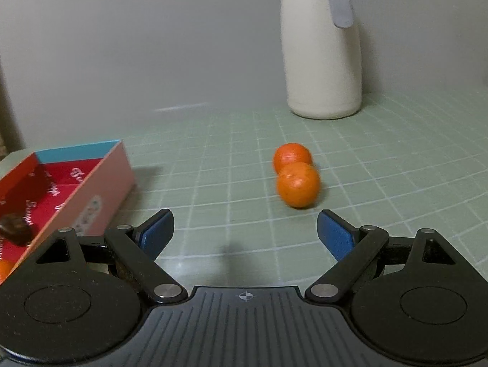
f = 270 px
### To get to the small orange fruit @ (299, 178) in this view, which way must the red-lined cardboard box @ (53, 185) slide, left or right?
Right.

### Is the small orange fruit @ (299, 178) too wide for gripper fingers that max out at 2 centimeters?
Yep.

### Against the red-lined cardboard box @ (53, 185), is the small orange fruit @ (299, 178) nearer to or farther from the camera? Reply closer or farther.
Closer.

